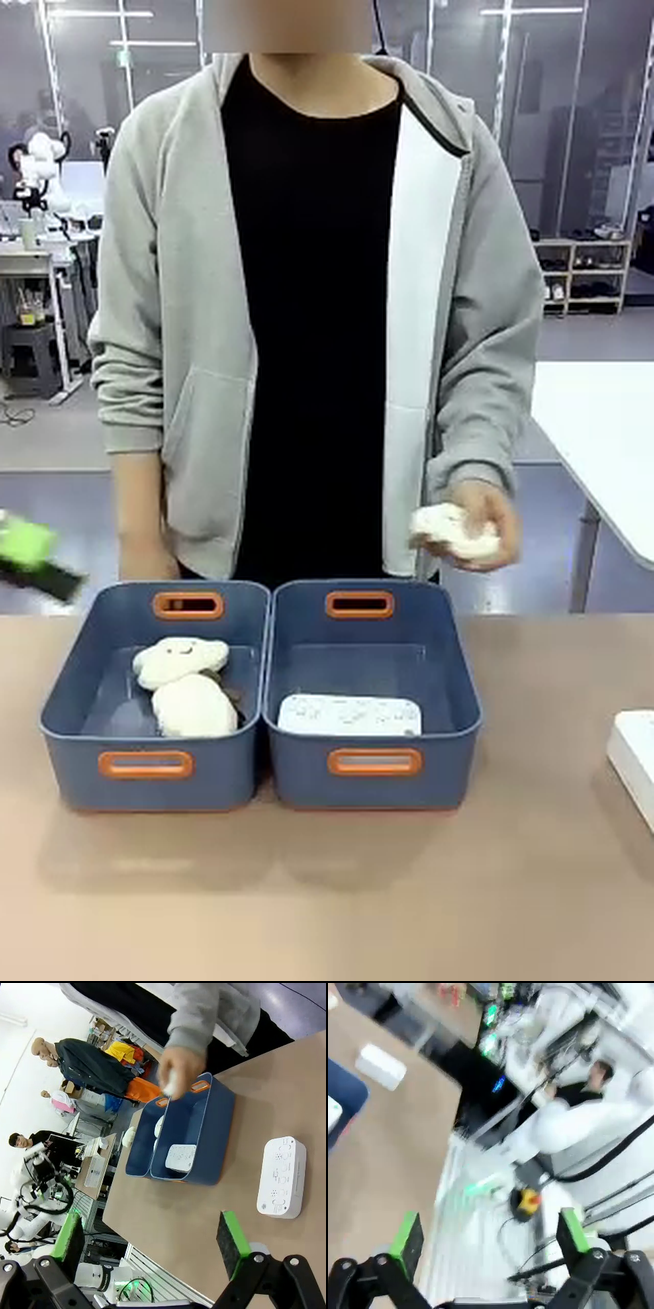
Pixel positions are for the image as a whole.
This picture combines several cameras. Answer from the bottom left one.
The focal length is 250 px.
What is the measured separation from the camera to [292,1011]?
1.75m

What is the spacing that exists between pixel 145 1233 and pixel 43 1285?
0.74 metres

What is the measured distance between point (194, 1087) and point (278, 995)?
2.13 meters

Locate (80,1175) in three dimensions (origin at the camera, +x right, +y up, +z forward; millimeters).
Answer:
(-924, -335, 2670)

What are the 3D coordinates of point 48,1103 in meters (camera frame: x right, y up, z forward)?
(-2.627, 0.996, 5.207)

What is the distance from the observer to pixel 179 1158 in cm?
64.4

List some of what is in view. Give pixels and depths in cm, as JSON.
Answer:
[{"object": "basket", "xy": [216, 1139], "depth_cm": 56.6}, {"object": "loose clock", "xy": [281, 1176], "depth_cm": 37.8}]

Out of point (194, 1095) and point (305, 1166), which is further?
point (194, 1095)

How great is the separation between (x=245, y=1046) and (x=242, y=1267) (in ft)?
2.35

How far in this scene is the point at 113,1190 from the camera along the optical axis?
118.4 centimetres

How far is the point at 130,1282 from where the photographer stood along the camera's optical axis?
96.1 cm

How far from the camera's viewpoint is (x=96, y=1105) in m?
5.48

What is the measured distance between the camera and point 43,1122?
505.5 cm

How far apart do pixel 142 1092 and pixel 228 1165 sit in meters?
1.79

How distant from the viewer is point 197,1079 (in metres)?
0.64

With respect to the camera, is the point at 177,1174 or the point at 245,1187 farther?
the point at 177,1174

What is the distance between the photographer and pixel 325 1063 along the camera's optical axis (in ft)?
1.31

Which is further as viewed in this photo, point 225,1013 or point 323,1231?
point 225,1013
